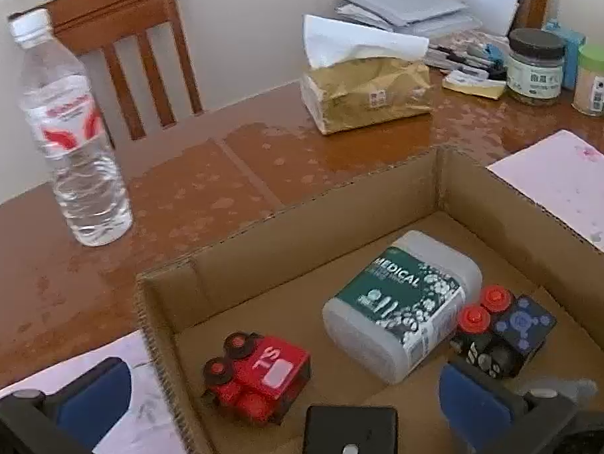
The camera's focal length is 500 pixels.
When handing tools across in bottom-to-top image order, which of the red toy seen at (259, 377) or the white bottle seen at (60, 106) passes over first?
the red toy

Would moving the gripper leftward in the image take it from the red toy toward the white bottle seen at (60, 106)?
yes

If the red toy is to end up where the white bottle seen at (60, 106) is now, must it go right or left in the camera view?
left

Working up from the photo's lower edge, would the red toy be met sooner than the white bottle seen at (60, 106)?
yes

